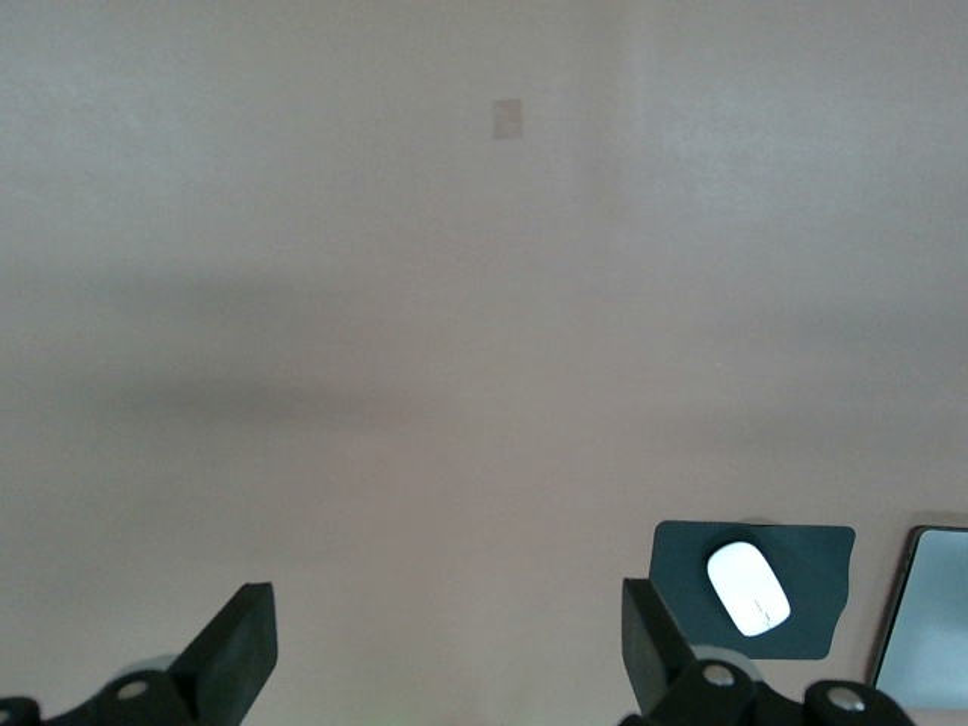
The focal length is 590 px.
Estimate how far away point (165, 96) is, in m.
0.458
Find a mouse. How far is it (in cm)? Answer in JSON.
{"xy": [749, 587], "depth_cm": 57.1}
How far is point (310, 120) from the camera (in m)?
0.466
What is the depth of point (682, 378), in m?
0.534
